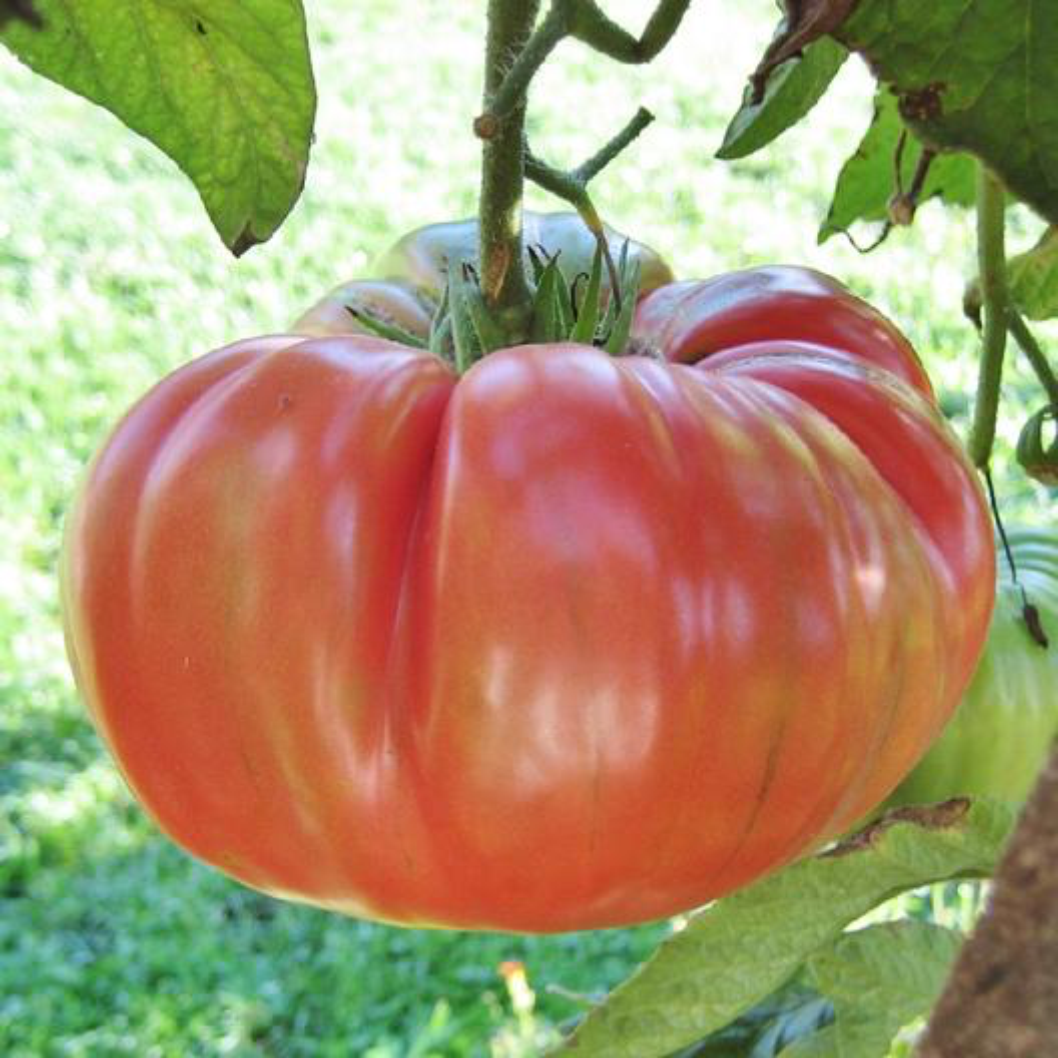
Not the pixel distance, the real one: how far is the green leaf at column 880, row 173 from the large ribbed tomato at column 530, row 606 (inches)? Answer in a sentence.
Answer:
The straight-line distance between the green leaf at column 880, row 173 and the large ribbed tomato at column 530, row 606 is 6.6 inches.
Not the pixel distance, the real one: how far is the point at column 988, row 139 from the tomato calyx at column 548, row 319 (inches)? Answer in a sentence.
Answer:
The straight-line distance between the point at column 988, row 139 and the tomato calyx at column 548, row 319 is 2.6 inches.
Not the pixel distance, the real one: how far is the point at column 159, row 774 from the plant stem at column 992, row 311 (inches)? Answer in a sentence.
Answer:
The straight-line distance between the point at column 159, row 774 and the plant stem at column 992, row 311 is 6.2 inches.
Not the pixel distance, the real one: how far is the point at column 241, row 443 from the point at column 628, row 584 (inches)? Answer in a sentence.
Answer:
The straight-line distance between the point at column 241, row 443 and the point at column 628, row 584 is 2.0 inches.
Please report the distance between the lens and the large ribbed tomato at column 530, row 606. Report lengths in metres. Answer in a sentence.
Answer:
Looking through the camera, the large ribbed tomato at column 530, row 606 is about 0.318 metres away.
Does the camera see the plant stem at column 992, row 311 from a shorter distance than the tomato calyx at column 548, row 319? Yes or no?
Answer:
No
